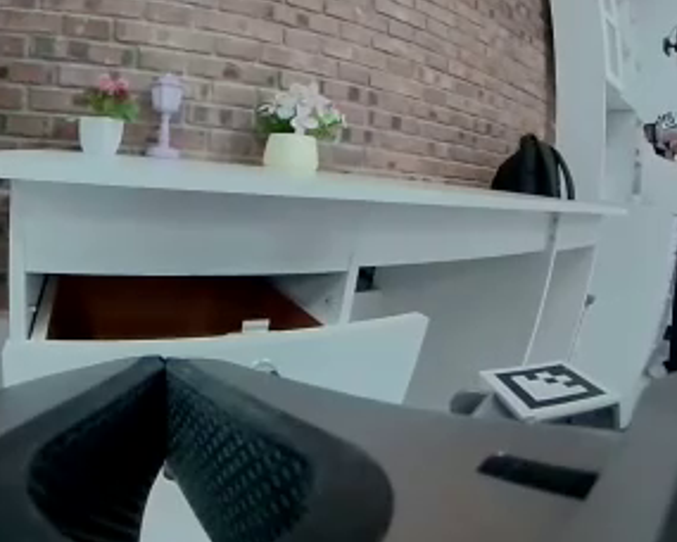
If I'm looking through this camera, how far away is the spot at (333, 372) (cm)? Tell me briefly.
Looks like 26.3 cm.
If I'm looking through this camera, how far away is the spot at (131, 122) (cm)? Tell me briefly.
Looks like 65.4 cm.
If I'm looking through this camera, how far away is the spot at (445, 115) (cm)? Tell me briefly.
Looks like 129.2 cm.
